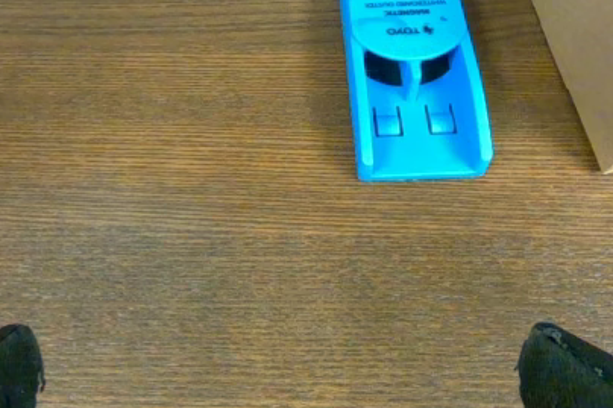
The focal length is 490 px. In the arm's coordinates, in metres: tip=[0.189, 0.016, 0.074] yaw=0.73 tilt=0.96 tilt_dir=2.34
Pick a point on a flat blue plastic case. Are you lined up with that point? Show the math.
Flat blue plastic case: at (410, 49)
Spot straight below the gripper: (295, 390)
Offset right in the image ~ 0.050 m
Offset up in the image ~ 0.129 m
Image right, in the arm's axes = (cos(yaw), sin(yaw)) = (cos(0.73), sin(0.73)) = (0.745, 0.667)
Image up, in the arm's axes = (-sin(yaw), cos(yaw)) = (-0.667, 0.745)
Move = offset right * image right + offset up * image up = 0.050 * (0.745, 0.667) + 0.129 * (-0.667, 0.745) = (-0.049, 0.129) m
Target = tip + move = (0.189, 0.016) + (-0.049, 0.129) = (0.140, 0.145) m
Length of the move = sqrt((-0.049)**2 + 0.129**2) = 0.138 m
Lined up (within 0.02 m)? 0.138 >= 0.02, so no
